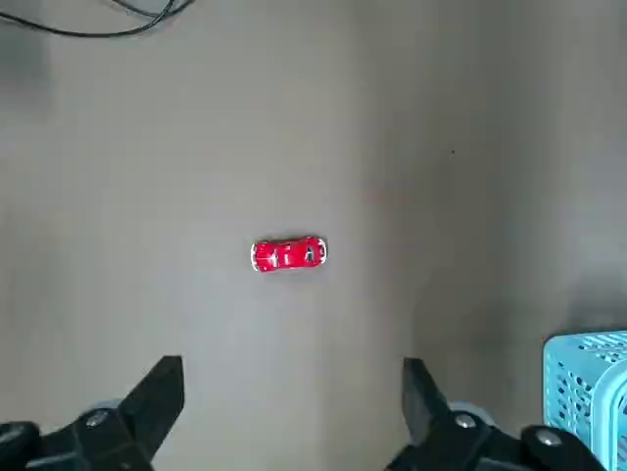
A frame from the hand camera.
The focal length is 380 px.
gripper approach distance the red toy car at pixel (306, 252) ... 42.4 cm.
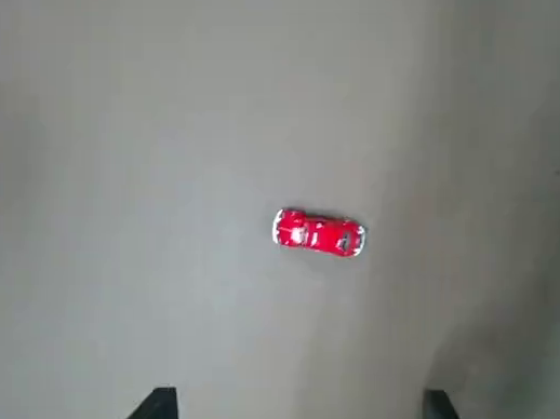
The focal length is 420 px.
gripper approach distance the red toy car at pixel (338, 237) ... 37.5 cm.
